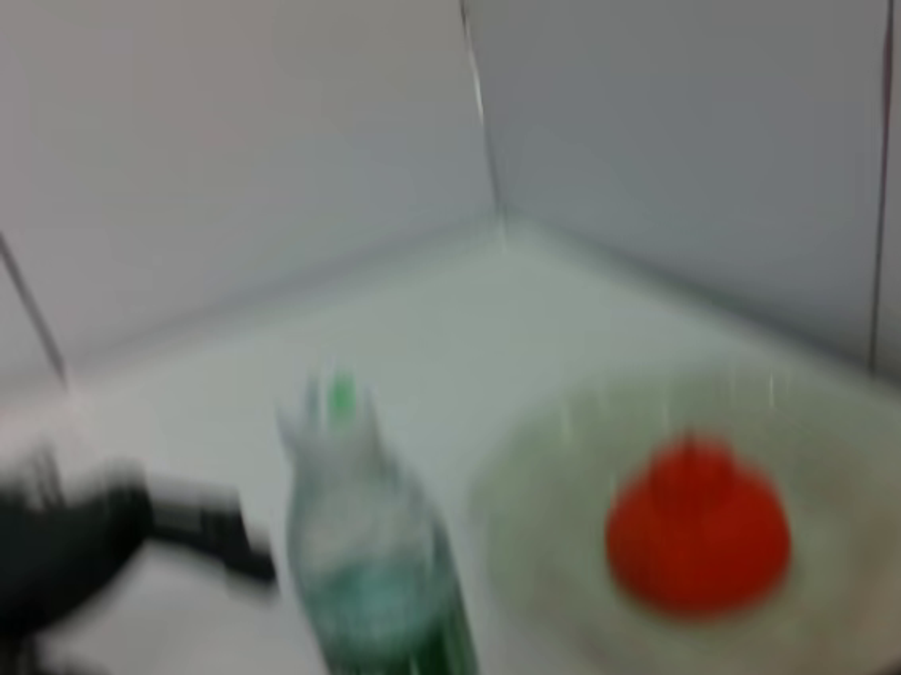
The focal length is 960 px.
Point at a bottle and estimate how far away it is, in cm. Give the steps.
Pixel: (372, 564)
Opposite edges: (292, 574), (443, 529)
Apparent size = √((443 − 292)² + (574 − 529)²) = 158 px
Actual size ≈ 5.8 cm
Depth = focal length × actual size ÷ apparent size = 960 × 5.8 ÷ 158 = 35.2 cm
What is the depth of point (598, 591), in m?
0.447
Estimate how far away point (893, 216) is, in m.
0.557
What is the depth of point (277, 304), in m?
0.743
